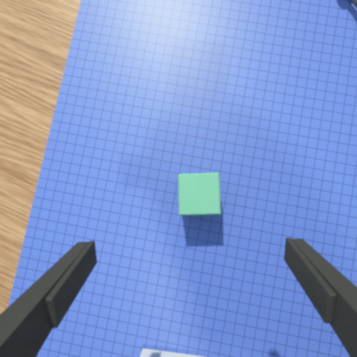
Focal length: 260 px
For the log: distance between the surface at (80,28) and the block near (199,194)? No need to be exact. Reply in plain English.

As the crow flies, the surface at (80,28) to the block near (199,194) is 20 cm.

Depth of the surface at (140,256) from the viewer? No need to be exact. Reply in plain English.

In this image, the depth of the surface at (140,256) is roughly 23 cm.

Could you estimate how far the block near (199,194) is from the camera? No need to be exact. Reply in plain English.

In camera coordinates, the block near (199,194) has a depth of 20 cm.

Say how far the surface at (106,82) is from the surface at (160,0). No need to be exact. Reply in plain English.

The distance separating the surface at (106,82) and the surface at (160,0) is roughly 10 cm.

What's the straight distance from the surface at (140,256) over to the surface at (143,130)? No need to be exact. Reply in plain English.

From the surface at (140,256) to the surface at (143,130) it is 12 cm.

